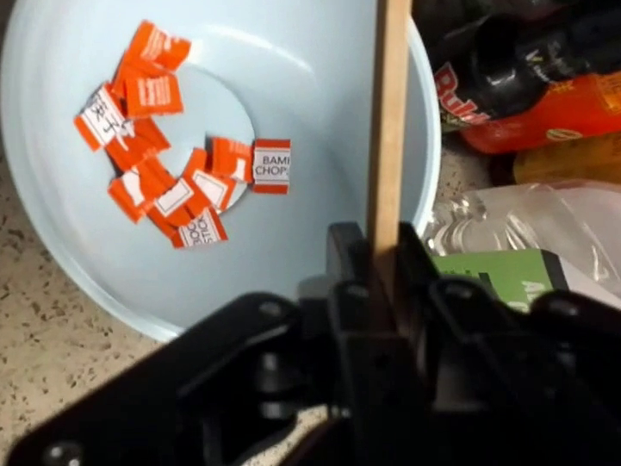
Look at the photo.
How far from the camera would you say the point at column 518, row 147 is? (Unit: mm) Just the number.
=> 375
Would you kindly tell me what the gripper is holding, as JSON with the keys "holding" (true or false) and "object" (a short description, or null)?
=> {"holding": true, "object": "thin pale wooden stick"}
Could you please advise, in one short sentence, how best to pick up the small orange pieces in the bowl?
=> Please pinch them gently one at a time, as they look light and thin.
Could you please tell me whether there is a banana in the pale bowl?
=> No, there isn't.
Depth of the point at column 168, row 259 from the viewer? (Unit: mm) Just the number.
=> 291
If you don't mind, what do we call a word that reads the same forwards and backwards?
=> A palindrome.
The pale wooden chopstick at column 390, row 84 closer than 300 mm to the lens? (Y/N)
=> Y
What is the direct line distance between the point at column 531, row 65 and the point at column 283, row 432? (Unit: mm) Just the number.
=> 224
